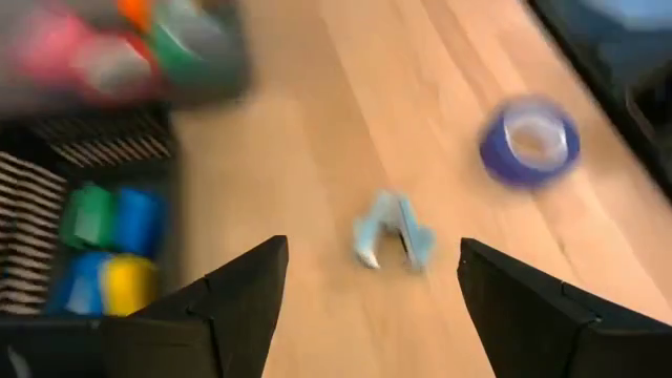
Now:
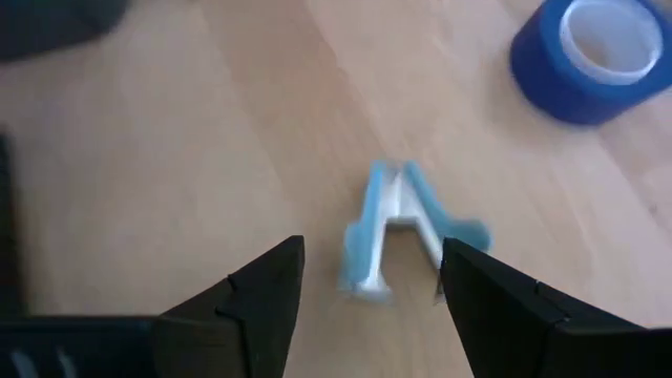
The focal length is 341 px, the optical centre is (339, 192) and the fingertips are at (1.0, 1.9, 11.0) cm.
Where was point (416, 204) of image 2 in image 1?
[400, 216]
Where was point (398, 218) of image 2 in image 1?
[389, 222]
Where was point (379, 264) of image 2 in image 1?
[372, 246]
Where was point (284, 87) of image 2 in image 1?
[335, 144]
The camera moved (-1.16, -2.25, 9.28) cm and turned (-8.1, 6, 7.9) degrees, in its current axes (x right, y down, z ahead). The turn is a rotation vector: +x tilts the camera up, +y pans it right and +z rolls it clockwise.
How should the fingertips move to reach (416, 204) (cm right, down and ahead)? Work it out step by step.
Same point in image 1: (400, 216)
Lens distortion: small
Corrected for the turn = (400, 216) rotated by (8.1, -6, -7.9) degrees = (363, 162)
Parallax in x = 363 - 416 = -53 px
Pixels from centre = 363 - 339 = 24 px
Depth = (focal length × move right - pixels from centre × move ahead) / parallax = (341 × (-1.16) - 24 × 9.28) / (-53) = (-395.56 - 222.72) / (-53) = -618.28 / (-53) = 11.7 cm
Right of the camera = (x - centre x) × depth / focal length = (416 - 339) × 11.7 / 341 = 2.6 cm
Down from the camera = (y - centre y) × depth / focal length = (204 - 192) × 11.7 / 341 = 0.4 cm
From the fingertips = (right, down, depth) - fingertips = (2.6, 0.4, 11.7) - (1.0, 1.9, 11.0) = (1.6, -1.5, 0.7) cm
Is that point where the fingertips would close? maybe
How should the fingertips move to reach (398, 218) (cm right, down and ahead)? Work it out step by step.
Same point in image 1: (389, 222)
Lens distortion: small
Corrected for the turn = (389, 222) rotated by (8.1, -6, -7.9) degrees = (353, 169)
Parallax in y = 169 - 218 = -49 px
Pixels from centre = 169 - 192 = -23 px
Depth = (focal length × move down - pixels from centre × move ahead) / parallax = (341 × (-2.25) - (-23) × 9.28) / (-49) = (-767.25 - (-213.44)) / (-49) = -553.81 / (-49) = 11.3 cm
Right of the camera = (x - centre x) × depth / focal length = (398 - 339) × 11.3 / 341 = 2.0 cm
Down from the camera = (y - centre y) × depth / focal length = (218 - 192) × 11.3 / 341 = 0.9 cm
From the fingertips = (right, down, depth) - fingertips = (2.0, 0.9, 11.3) - (1.0, 1.9, 11.0) = (1.0, -1.0, 0.3) cm
Is that point where the fingertips would close? maybe
